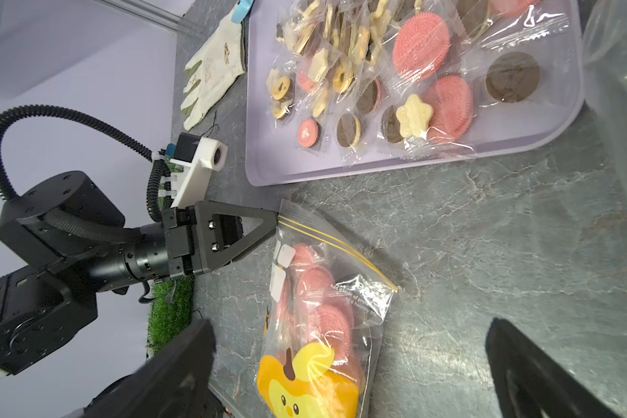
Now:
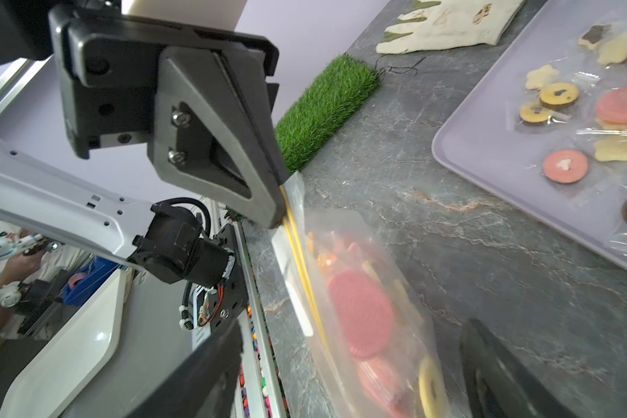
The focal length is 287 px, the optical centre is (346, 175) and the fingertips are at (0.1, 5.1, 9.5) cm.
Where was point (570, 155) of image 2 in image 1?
[305, 124]
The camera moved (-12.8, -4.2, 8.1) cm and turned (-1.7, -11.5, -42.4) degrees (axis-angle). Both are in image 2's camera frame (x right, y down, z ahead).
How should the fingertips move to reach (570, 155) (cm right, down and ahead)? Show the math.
In image 1: (305, 124)
Lens distortion: small
With the camera's turn undone = (305, 124) rotated by (1.7, 11.5, 42.4) degrees = (406, 122)
Disparity in x = 406 - 570 = -164 px
Pixels from centre = 406 - 346 = 60 px
Depth = (focal length * move right - pixels from centre * move ahead) / disparity = (287 * (-12.8) - 60 * 8.1) / (-164) = (-3673.6 - 486) / (-164) = -4159.6 / (-164) = 25.4 cm
Right of the camera: about 19.8 cm
Down from the camera: about -1.6 cm
From the fingertips = (right, down, depth) - fingertips = (19.8, -1.6, 25.4) - (0.1, 5.1, 9.5) = (19.7, -6.7, 15.9) cm
Between the fingers? no
